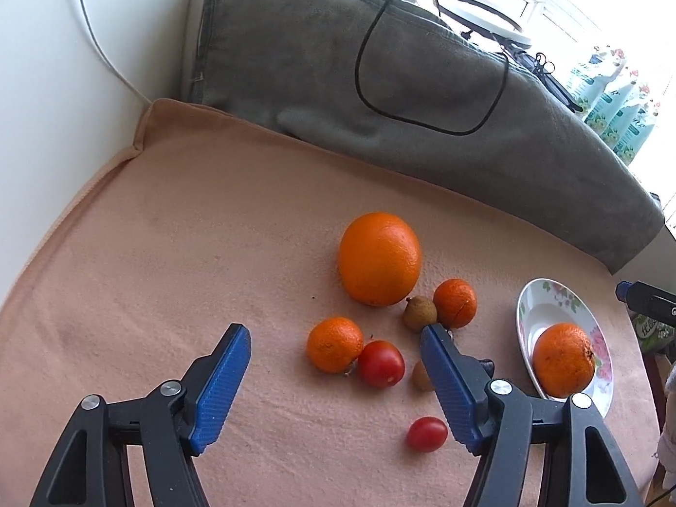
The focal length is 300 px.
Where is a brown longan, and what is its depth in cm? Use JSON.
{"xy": [419, 314], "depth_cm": 21.5}
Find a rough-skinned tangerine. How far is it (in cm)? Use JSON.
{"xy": [563, 360], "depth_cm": 18.0}
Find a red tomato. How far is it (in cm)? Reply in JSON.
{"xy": [380, 363], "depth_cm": 17.7}
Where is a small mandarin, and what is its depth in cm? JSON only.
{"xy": [334, 344], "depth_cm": 17.1}
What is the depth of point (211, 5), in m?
0.222
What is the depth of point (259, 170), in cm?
29.3
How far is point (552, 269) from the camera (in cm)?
34.8
